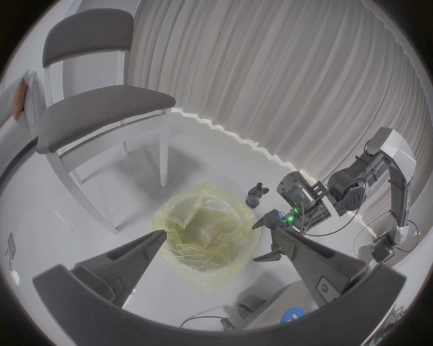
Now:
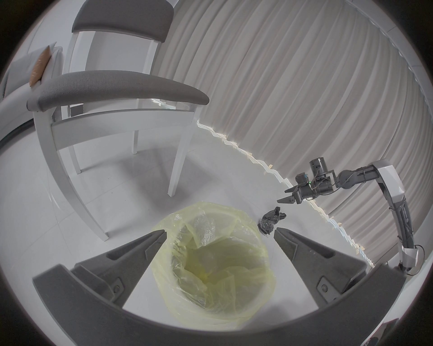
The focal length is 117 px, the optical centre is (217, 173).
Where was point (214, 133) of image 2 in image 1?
[199, 119]
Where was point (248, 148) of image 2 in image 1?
[234, 130]
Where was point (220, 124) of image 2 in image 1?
[203, 110]
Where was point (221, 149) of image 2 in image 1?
[207, 135]
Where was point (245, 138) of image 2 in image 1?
[229, 120]
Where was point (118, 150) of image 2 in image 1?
[111, 155]
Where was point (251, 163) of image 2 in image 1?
[238, 144]
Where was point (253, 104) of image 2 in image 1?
[232, 86]
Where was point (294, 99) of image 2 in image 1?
[273, 76]
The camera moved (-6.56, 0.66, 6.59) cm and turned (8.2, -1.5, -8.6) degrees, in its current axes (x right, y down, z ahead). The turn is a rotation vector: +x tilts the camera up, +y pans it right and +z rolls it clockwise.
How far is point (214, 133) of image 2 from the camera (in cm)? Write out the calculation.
Match in image 1: (199, 119)
Lens distortion: small
Corrected for the turn = (199, 119) rotated by (-8.2, 1.5, 8.6) degrees = (210, 137)
Shift in x = 210 - 214 = -4 px, too small to triangulate
Depth by eye ≈ 140.0 cm
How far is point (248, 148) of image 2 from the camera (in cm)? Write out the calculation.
Match in image 1: (234, 130)
Lens distortion: small
Corrected for the turn = (234, 130) rotated by (-8.2, 1.5, 8.6) degrees = (241, 151)
Shift in x = 241 - 248 = -7 px, too small to triangulate
Depth by eye ≈ 129.6 cm
